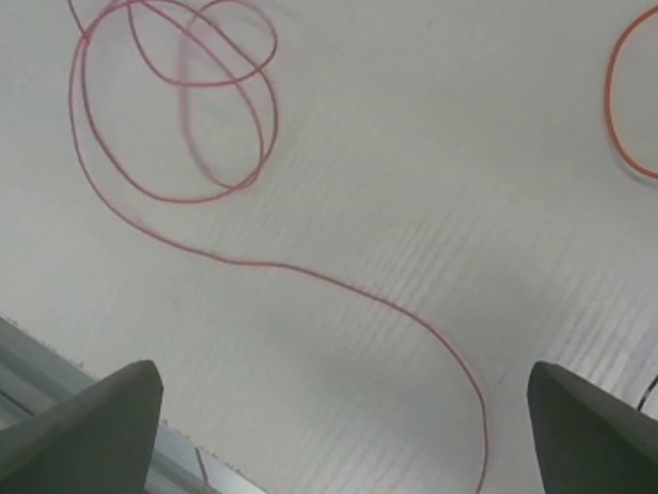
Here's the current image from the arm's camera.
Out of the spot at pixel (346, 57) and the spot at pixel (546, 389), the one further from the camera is the spot at pixel (346, 57).
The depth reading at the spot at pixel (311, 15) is 30 centimetres.
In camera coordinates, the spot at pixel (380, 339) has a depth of 27 centimetres.
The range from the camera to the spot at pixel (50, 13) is 32 centimetres.
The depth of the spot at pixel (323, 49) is 29 centimetres.
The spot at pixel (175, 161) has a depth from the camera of 30 centimetres.
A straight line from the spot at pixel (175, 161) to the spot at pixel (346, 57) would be 8 centimetres long.
